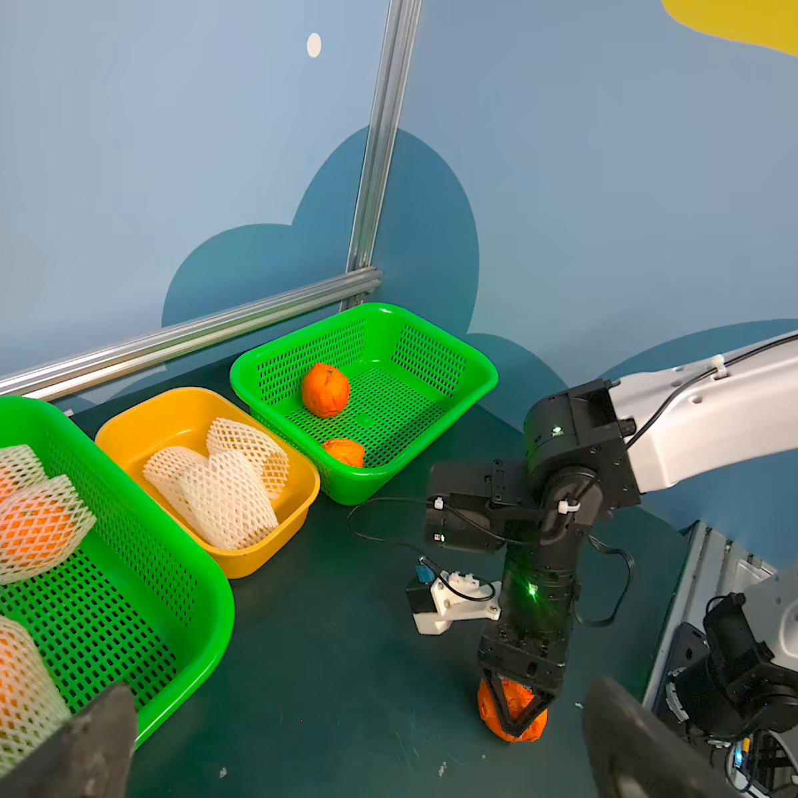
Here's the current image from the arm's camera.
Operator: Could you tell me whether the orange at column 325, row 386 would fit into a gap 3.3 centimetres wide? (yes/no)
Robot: no
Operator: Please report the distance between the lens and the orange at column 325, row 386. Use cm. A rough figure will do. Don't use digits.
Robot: sixty-three centimetres
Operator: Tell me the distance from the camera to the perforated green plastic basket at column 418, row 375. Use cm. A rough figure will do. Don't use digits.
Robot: seventy-five centimetres
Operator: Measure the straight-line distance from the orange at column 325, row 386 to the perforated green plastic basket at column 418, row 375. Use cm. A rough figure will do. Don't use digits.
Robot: nineteen centimetres
